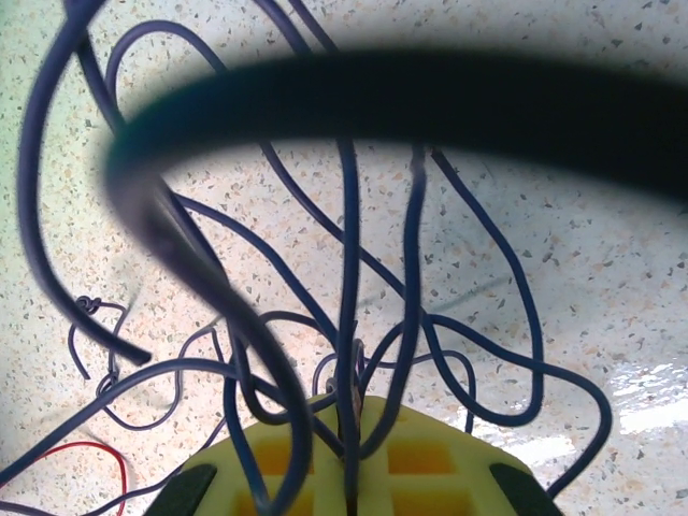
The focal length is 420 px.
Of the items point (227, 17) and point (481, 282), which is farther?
point (227, 17)

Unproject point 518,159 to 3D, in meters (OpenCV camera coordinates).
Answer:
(0.053, -0.032, 0.128)

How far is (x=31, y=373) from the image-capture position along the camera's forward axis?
224 millimetres

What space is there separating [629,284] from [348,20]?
12.2 cm

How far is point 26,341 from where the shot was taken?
8.80 inches

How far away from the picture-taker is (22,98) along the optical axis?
0.672ft

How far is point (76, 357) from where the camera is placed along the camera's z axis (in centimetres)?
21.0

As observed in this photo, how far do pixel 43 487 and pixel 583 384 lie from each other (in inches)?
10.84

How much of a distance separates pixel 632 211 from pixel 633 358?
43mm

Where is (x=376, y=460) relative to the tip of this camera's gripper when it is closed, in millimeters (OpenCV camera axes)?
(3, -4, -28)

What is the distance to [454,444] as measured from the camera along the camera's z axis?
6.9 centimetres

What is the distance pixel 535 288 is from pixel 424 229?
0.130 ft

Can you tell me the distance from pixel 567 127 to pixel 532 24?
0.106 feet

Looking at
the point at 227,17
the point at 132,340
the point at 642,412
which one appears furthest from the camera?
the point at 132,340

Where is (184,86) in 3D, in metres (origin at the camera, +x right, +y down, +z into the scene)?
(-0.065, -0.071, 0.169)

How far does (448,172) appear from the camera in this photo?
13.6 cm

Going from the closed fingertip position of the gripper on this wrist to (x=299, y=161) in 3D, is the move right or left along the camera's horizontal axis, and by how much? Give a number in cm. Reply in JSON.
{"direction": "left", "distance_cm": 1.8}

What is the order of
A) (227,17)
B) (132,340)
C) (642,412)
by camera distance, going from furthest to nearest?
(132,340), (227,17), (642,412)

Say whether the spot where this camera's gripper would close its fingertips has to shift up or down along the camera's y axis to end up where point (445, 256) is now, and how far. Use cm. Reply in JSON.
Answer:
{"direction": "up", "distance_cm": 3.7}

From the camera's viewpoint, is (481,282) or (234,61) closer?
(481,282)

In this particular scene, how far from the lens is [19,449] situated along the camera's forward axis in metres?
0.235

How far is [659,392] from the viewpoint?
12.1 centimetres

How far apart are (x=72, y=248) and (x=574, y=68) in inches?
8.72

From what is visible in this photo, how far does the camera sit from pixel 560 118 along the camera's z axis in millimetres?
124

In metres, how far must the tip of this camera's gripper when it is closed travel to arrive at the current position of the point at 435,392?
0.061

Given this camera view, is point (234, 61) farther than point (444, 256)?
Yes

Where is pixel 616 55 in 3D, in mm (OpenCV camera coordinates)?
(76, -58, 117)
